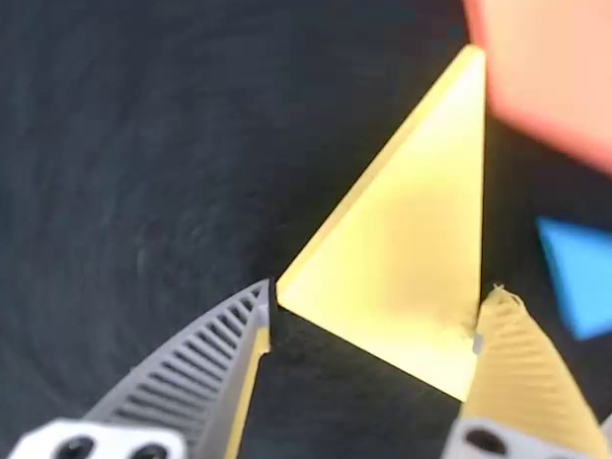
(1) What is the true 3D distance from the yellow triangle at x=404, y=261 to the surface at x=406, y=284, in inches?
Solution: Approximately 0.3 inches.
(2) Need depth of the yellow triangle at x=404, y=261 from the camera. Answer in inches.
Solution: Approximately 4.1 inches.
(3) Is the surface at x=176, y=437 less than 2 inches out from the lens?
Solution: No.
(4) Of the two, the surface at x=455, y=189 and the surface at x=308, y=353, which is closest to the camera?
Solution: The surface at x=455, y=189.
(5) Please determine whether the surface at x=406, y=284 is closer to the camera than the surface at x=244, y=31.
Solution: No.
(6) please estimate depth for the surface at x=449, y=107
Answer in inches.
Solution: Approximately 3.5 inches.
(7) How far is the surface at x=295, y=232 from the surface at x=449, y=107, in inches?
Solution: Approximately 1.6 inches.
(8) How far off is the surface at x=455, y=189 from the surface at x=308, y=353, in inches?
Solution: Approximately 2.3 inches.
